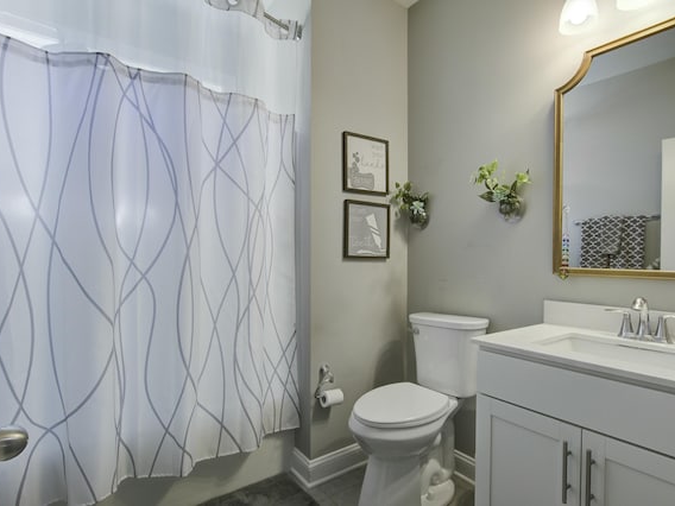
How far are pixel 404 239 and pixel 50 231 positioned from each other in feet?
5.55

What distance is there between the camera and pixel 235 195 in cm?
161

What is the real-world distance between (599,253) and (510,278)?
1.25 feet

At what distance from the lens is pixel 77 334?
126 centimetres

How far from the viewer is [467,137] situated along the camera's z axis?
1.92m

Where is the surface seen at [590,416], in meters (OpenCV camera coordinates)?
(0.70, 0.45, 1.02)

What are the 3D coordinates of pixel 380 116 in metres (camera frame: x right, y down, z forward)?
(0.25, -0.79, 2.14)

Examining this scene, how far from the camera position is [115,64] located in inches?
52.8

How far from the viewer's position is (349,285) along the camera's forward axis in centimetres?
199

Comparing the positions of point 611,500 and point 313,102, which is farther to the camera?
point 313,102

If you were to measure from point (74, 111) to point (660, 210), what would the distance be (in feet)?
6.83

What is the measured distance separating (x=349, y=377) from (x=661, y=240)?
1476 mm

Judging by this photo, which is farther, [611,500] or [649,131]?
[649,131]

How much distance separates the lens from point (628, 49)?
138 centimetres

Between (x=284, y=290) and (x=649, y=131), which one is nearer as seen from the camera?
(x=649, y=131)

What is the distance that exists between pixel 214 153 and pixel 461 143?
1.25 metres

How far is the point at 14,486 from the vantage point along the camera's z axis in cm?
119

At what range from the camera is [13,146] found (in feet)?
3.89

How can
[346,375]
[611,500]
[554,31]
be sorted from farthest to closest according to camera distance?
[346,375] → [554,31] → [611,500]

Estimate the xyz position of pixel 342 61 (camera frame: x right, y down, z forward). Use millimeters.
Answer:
(29, -1034, 1984)

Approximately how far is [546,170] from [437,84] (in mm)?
828

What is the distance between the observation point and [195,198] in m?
1.50

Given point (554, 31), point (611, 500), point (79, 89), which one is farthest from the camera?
point (554, 31)
